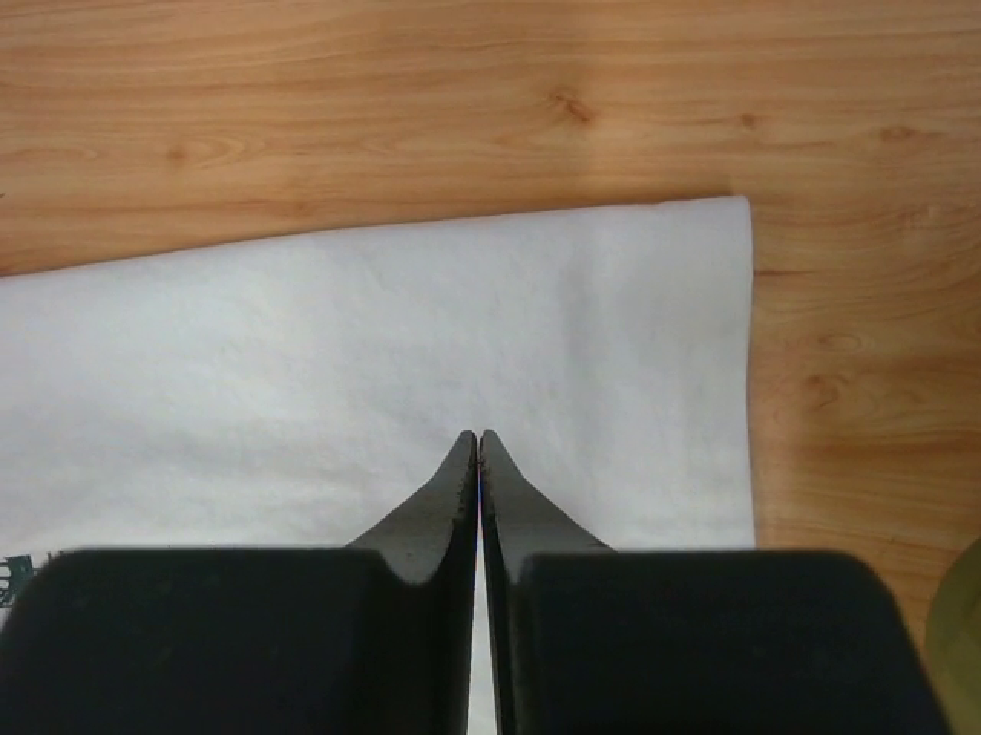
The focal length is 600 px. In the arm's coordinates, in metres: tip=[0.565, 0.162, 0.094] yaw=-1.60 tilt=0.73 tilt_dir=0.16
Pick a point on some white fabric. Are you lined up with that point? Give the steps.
White fabric: at (264, 391)
Where the gripper would land if lowered straight down: (512, 392)
Gap right in the picture ≈ -0.098 m
Gap up in the picture ≈ -0.003 m
Picture right, in the arm's axes = (cos(yaw), sin(yaw)) = (cos(-1.60), sin(-1.60)) = (-0.029, -1.000)
Picture up, in the arm's axes = (-sin(yaw), cos(yaw)) = (1.000, -0.029)
Move = gap right × picture right + gap up × picture up = -0.098 × (-0.029, -1.000) + (-0.003) × (1.000, -0.029) = (0.000, 0.098) m
Target = tip + move = (0.565, 0.162) + (0.000, 0.098) = (0.565, 0.260) m
Distance to move = √(0.000² + 0.098²) = 0.098 m
Lined up (within 0.02 m)? 0.098 ≥ 0.02, so no
